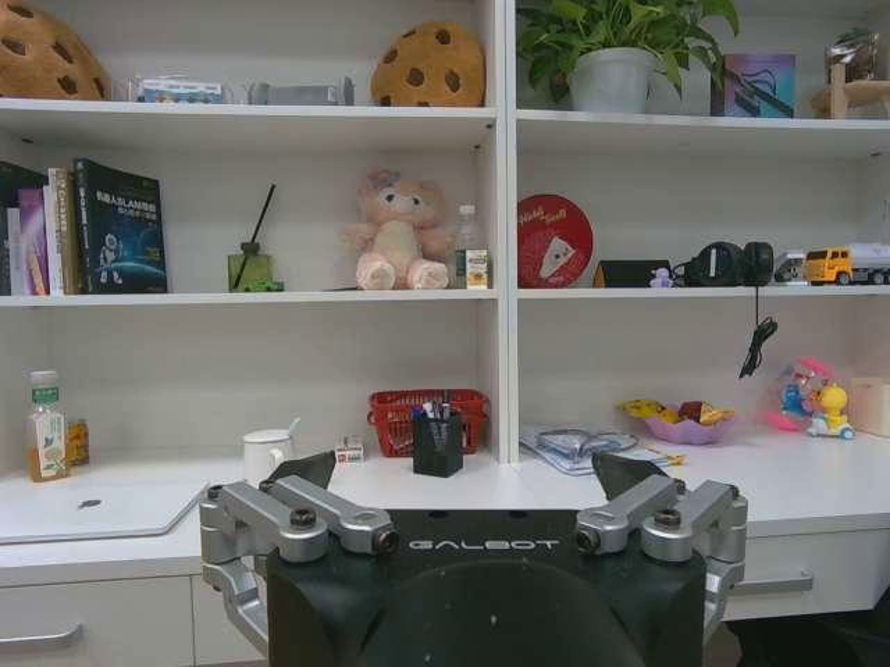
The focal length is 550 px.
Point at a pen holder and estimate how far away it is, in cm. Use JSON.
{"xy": [437, 438], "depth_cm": 97.7}
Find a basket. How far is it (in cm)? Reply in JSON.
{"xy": [394, 416], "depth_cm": 107.5}
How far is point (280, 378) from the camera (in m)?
1.23
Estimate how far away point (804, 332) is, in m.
1.36
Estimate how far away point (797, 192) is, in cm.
133.2
